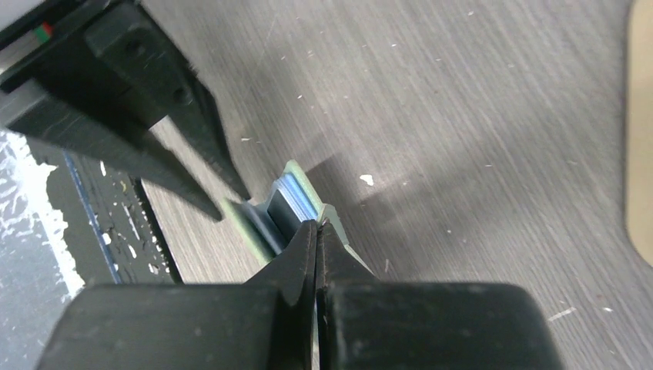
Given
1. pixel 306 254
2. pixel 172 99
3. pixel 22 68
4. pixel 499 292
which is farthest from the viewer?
pixel 172 99

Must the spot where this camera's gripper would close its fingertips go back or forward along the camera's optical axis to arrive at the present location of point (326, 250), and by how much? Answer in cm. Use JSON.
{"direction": "back", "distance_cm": 4.4}

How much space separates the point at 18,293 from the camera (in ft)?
1.186

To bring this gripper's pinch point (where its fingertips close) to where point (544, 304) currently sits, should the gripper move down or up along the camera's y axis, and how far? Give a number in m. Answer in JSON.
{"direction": "down", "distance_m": 0.057}

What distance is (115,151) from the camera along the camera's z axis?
0.163m

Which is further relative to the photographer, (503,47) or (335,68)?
(335,68)

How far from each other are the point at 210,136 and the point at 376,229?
13.3 cm

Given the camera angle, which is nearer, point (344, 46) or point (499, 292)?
point (499, 292)

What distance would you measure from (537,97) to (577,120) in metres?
0.028

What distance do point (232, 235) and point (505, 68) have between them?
238 mm

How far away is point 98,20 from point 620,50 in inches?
10.82

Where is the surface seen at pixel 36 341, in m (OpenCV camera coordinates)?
(-0.308, 0.164, 0.356)

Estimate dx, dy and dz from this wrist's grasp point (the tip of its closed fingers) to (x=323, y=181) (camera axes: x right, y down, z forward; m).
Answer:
(0.004, -0.024, 0.107)

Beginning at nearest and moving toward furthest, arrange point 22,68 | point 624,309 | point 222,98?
point 22,68 → point 624,309 → point 222,98

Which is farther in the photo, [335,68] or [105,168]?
[105,168]

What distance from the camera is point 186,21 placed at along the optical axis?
287 millimetres

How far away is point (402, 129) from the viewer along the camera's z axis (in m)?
0.237

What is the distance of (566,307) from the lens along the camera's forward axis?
211mm

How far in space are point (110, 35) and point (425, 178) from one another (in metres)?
0.194

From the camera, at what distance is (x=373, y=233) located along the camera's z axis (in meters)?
0.246

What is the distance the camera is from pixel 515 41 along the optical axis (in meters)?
0.213

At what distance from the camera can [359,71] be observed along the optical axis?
0.244 meters

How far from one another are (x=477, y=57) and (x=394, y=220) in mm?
123

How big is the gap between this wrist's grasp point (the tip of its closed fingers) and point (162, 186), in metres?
0.096

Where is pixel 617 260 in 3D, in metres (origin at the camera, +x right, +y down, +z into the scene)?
(0.181, 0.044, 0.202)

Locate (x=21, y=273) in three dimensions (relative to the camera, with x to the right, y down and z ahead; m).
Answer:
(-0.327, 0.091, 0.359)

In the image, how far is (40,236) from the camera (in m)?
0.347
